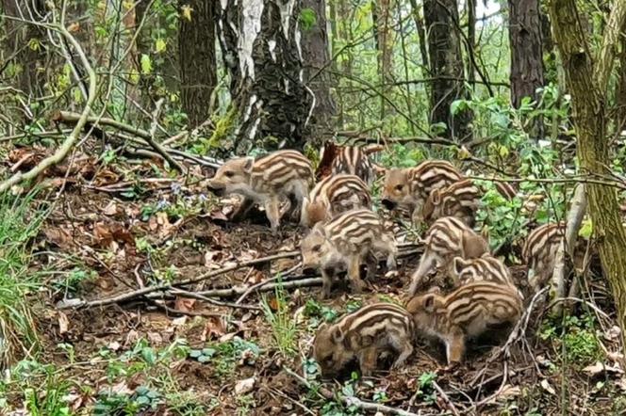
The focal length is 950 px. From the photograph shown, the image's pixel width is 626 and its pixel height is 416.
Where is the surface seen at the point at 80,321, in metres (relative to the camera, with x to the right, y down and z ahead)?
(-1.55, 0.76, 6.34)

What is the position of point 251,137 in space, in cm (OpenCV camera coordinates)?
(-57, -64, 871)

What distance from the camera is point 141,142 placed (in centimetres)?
909

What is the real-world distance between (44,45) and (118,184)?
5.08 meters

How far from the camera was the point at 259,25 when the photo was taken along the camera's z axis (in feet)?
27.7

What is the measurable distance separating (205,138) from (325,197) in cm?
257

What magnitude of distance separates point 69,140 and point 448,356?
3.68 m

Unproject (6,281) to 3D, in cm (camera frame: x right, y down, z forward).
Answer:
(-188, 45, 582)

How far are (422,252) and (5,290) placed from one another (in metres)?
3.05

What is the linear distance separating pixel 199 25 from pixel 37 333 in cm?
788

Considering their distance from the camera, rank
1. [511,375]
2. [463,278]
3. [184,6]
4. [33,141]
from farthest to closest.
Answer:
[184,6], [33,141], [463,278], [511,375]

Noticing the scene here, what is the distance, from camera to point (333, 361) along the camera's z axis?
560 centimetres

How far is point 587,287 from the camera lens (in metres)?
5.09

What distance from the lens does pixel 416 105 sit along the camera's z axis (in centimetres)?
1744

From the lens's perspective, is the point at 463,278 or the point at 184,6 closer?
the point at 463,278

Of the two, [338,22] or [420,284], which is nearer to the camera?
[420,284]

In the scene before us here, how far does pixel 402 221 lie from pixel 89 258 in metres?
2.65

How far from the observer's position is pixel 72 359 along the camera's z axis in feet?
19.1

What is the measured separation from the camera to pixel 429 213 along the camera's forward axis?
25.0ft

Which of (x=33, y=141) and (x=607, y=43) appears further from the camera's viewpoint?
(x=33, y=141)

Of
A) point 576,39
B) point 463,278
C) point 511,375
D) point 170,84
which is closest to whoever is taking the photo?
point 576,39

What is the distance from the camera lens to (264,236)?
773cm

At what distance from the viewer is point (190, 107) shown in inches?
517
